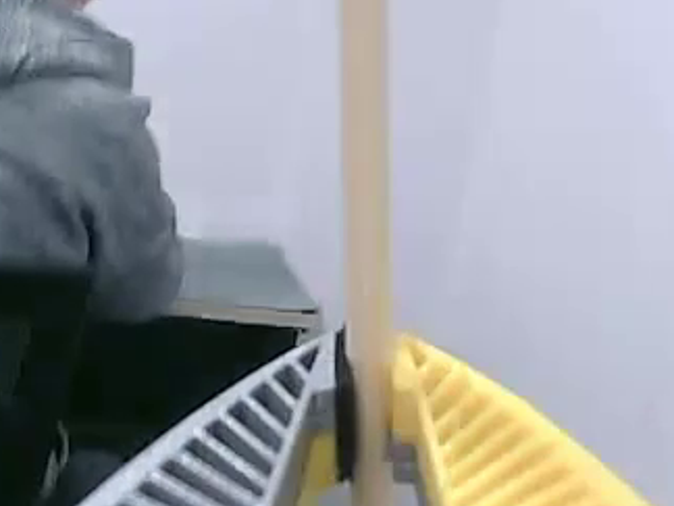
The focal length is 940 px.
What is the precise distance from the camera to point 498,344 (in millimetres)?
1624

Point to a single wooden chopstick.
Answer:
(363,9)

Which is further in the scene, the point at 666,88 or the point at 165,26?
the point at 165,26

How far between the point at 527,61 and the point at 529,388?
543mm

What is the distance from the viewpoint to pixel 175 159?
1834mm

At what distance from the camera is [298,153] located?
186.2 cm

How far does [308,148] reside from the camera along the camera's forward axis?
186.3cm

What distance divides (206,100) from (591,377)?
898mm

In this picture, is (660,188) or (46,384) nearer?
(46,384)

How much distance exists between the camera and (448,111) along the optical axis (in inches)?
68.45

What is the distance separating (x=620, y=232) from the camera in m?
1.317

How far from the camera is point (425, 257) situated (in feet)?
5.987

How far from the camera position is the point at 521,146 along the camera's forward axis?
1.577 m

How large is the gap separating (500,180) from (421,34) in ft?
1.063

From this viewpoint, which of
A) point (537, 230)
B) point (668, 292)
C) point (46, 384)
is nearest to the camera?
point (46, 384)

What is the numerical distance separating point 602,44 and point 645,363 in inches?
18.64

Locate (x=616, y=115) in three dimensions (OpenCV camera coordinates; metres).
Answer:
(0.405, -0.198, 1.336)

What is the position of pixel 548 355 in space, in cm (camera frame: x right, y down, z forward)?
(33.2, 16.1, 148.3)
